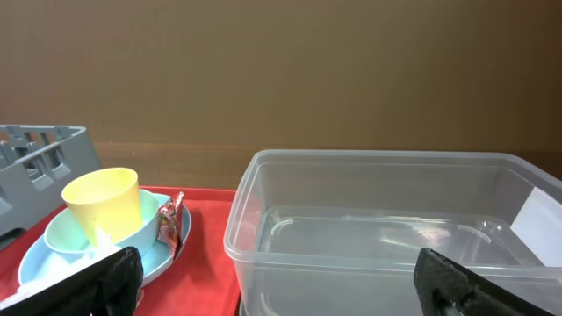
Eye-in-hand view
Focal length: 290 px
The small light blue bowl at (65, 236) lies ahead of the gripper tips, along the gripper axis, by 18 cm.
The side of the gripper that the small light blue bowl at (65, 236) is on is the left.
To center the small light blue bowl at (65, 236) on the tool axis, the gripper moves 24 cm to the left and 14 cm down.
